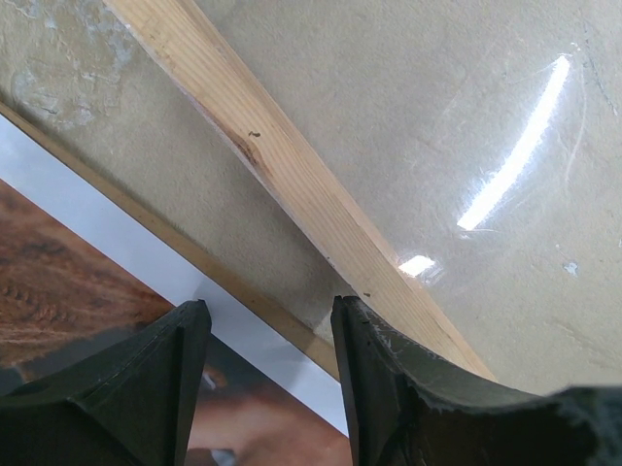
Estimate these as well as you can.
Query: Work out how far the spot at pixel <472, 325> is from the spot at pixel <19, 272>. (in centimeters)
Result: 17.0cm
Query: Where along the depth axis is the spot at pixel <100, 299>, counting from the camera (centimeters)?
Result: 14.0cm
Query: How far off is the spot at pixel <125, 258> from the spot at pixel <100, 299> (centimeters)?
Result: 1.7cm
